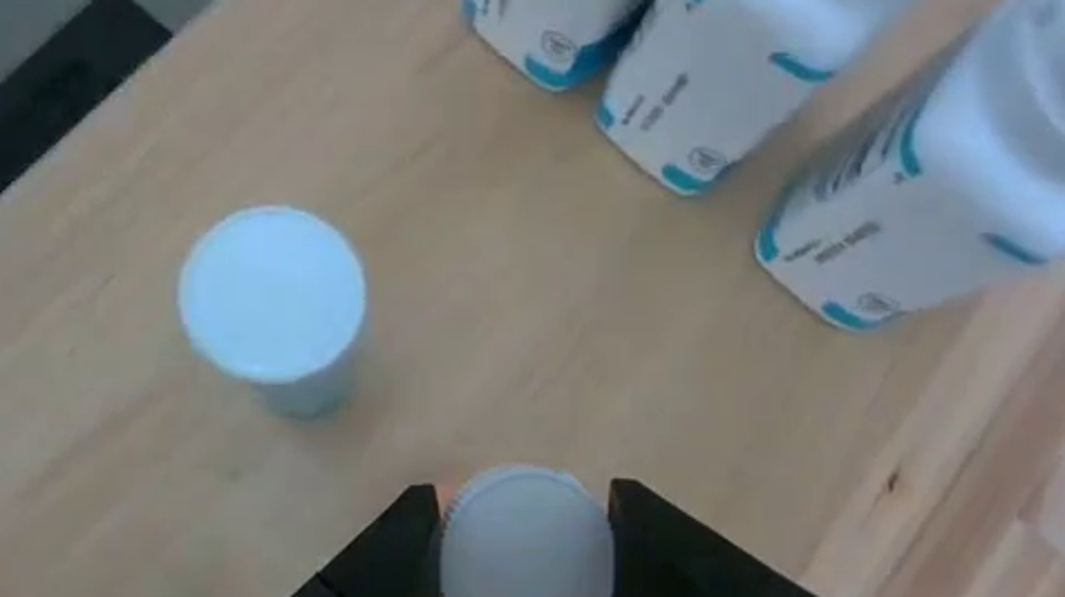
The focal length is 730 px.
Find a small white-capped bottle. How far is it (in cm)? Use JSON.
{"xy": [524, 564], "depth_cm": 9.7}
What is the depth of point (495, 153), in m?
0.17
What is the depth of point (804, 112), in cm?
18.3
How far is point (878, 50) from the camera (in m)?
0.19
